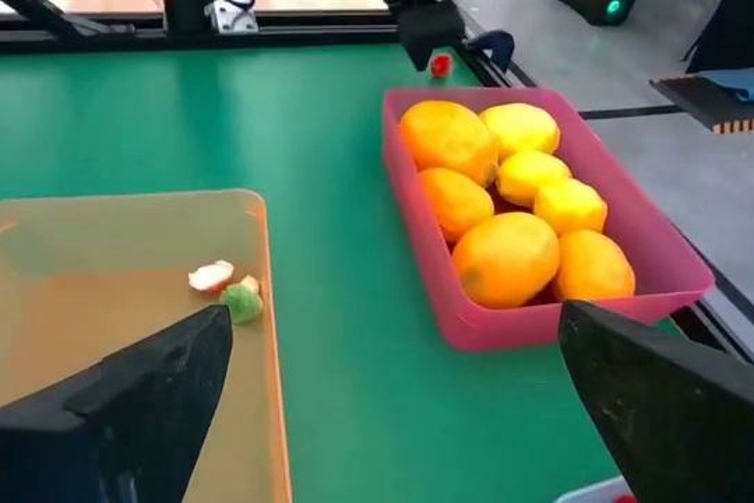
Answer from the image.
To move the pink tray located at column 624, row 229 to the centre of the picture, should it be slid left or right?
left

The pink tray located at column 624, row 229 lands on which side, right or left, if the image is flipped side-to-side?
left

